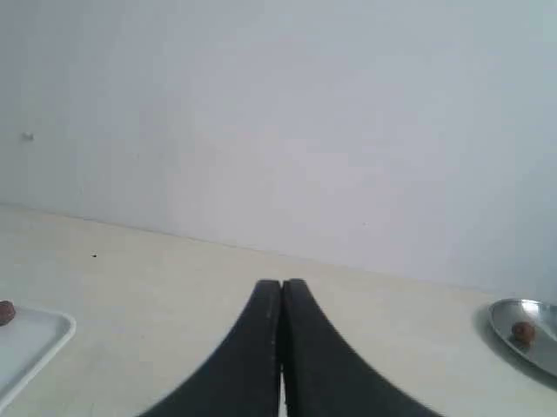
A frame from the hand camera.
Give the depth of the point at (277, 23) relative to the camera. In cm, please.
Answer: About 56.8 centimeters.
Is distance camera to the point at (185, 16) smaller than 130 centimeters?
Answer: Yes
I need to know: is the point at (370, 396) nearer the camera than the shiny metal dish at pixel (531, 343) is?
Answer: Yes
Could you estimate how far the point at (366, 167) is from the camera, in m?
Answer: 0.628 meters from the camera.
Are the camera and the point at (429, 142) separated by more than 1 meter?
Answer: No
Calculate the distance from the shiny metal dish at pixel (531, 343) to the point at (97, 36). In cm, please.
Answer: About 70.1 centimeters, straight-line.
